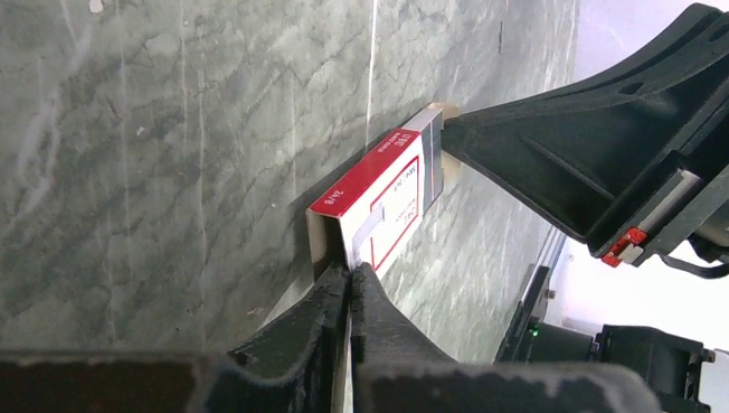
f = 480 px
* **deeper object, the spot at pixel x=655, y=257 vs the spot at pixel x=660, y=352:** The spot at pixel x=655, y=257
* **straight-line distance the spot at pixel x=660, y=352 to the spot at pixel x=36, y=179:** 452 mm
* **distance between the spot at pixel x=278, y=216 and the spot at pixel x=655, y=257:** 681 mm
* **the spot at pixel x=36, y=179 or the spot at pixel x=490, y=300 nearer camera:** The spot at pixel x=36, y=179
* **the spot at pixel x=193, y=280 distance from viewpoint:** 118 mm
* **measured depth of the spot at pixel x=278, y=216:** 141 mm
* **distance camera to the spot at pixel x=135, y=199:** 101 mm
